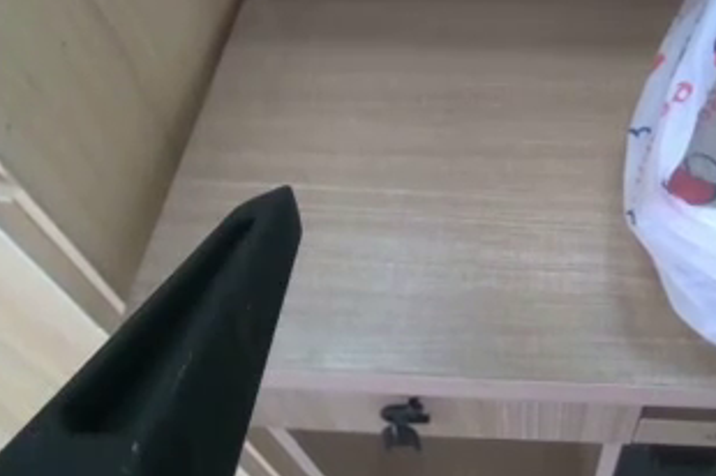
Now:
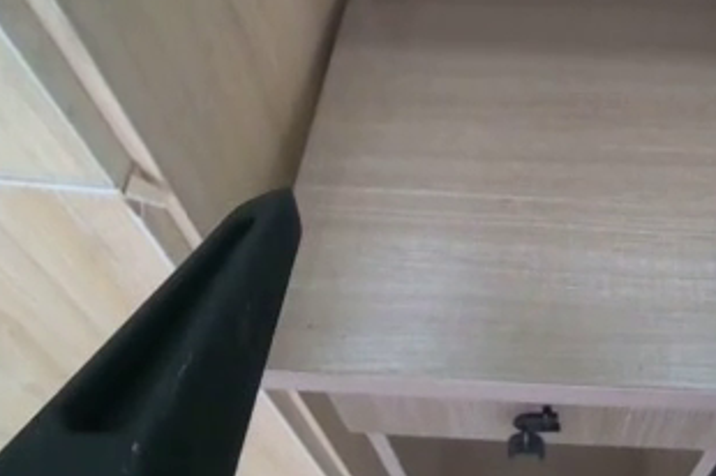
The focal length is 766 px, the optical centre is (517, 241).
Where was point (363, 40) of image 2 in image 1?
[256, 37]
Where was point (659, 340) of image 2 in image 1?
[518, 331]
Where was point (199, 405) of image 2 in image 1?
on the gripper
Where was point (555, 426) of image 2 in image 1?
[422, 417]
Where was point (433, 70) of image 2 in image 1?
[321, 66]
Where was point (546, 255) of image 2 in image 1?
[414, 248]
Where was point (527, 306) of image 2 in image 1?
[390, 298]
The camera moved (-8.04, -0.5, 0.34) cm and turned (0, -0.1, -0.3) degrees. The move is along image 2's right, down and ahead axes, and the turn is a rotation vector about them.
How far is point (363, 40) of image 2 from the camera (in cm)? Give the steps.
Match in image 1: (256, 37)
Lens distortion: small
Corrected for the turn = (256, 37) rotated by (0, 0.1, 0.3) degrees = (259, 36)
Parallax in x = 259 − 363 = -104 px
Pixels from centre = 259 − 517 = -258 px
Depth = (focal length × move right − pixels from centre × move ahead) / parallax = (766 × (-8.04) − (-258) × 0.34) / (-104) = (-6158.64 − (-87.72)) / (-104) = -6070.92 / (-104) = 58.4 cm
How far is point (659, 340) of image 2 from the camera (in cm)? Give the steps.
Match in image 1: (518, 331)
Lens distortion: small
Corrected for the turn = (518, 331) rotated by (0, 0.1, 0.3) degrees = (519, 331)
Parallax in x = 519 − 659 = -140 px
Pixels from centre = 519 − 517 = 2 px
Depth = (focal length × move right − pixels from centre × move ahead) / parallax = (766 × (-8.04) − 2 × 0.34) / (-140) = (-6158.64 − 0.68) / (-140) = -6159.32 / (-140) = 44.0 cm
